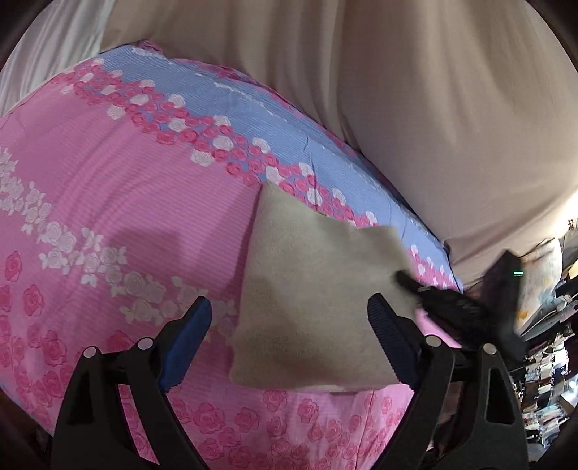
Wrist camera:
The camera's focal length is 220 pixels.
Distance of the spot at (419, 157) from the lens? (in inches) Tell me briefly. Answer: It's 17.7 in away.
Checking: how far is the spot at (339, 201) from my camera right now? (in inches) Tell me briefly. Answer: Estimated at 17.7 in.
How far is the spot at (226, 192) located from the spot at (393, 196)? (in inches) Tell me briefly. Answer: About 19.0 in, straight-line.
